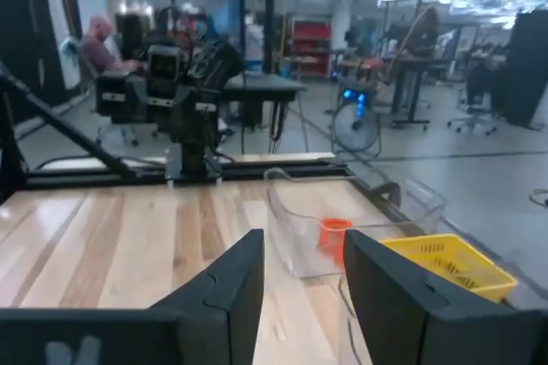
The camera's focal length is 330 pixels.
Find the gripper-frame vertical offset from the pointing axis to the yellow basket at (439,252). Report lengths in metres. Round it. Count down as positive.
0.21

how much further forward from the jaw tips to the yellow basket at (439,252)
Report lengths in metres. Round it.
0.32

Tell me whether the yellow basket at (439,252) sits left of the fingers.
No

